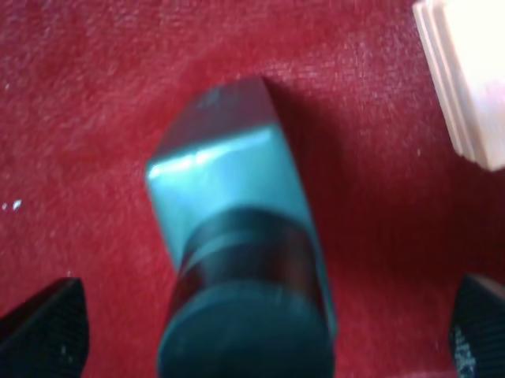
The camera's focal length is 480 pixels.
In which direction and by how much should the end effector translate sideways to align with the bottle seen at (228,181) in cm? A rough figure will do.
1 centimetre to the left
How much do I need to move up or down, in my own frame, to center the gripper on the bottle seen at (228,181) in cm? A rough figure will do.
4 centimetres up
